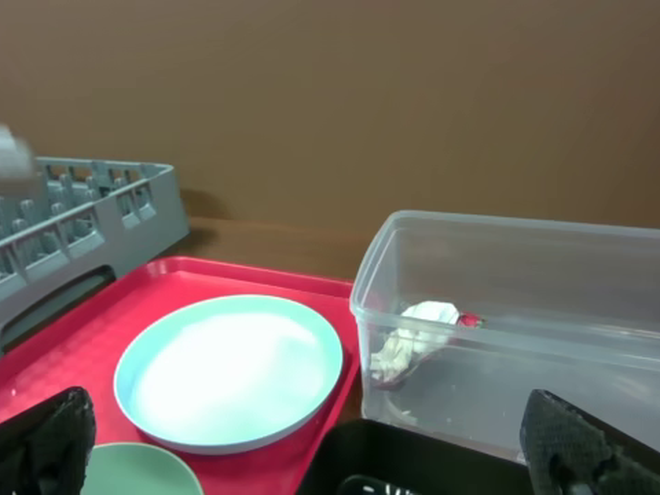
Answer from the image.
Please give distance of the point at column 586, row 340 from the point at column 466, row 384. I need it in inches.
Approx. 7.8 in.
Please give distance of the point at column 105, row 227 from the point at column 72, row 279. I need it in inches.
Approx. 2.8 in.
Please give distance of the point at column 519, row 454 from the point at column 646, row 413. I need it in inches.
Approx. 3.0 in.
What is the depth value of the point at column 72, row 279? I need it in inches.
Approx. 18.3 in.
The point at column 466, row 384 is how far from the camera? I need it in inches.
Approx. 10.9 in.
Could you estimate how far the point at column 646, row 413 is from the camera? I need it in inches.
Approx. 9.9 in.
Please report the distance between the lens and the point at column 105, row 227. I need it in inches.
Approx. 19.8 in.
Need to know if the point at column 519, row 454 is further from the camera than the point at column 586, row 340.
No.
